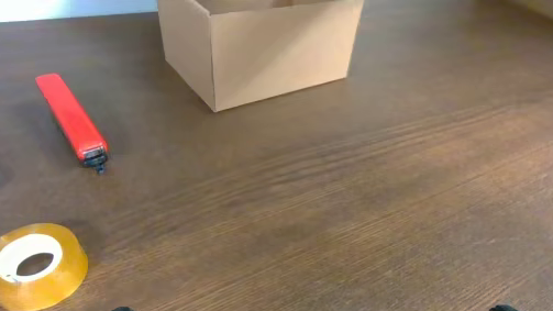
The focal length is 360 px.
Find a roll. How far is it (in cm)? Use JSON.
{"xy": [31, 266], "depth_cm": 23.5}
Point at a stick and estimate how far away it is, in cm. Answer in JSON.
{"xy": [72, 115], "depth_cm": 29.3}
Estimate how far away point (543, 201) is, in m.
0.358
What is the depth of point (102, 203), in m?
0.280
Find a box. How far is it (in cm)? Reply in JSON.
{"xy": [262, 50], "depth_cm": 36.4}
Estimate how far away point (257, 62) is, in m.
0.371
